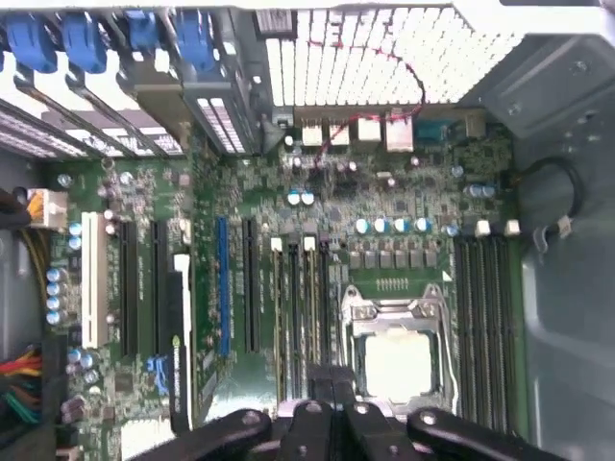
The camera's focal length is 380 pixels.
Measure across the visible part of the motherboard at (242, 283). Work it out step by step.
True span ≈ 27.6 cm
Opposite edges: (48, 312), (456, 253)
Span in the image = √((456 - 48)² + (312 - 253)²) = 412 px
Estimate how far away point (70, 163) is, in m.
0.258
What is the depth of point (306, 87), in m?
0.204
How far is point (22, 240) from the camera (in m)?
0.238
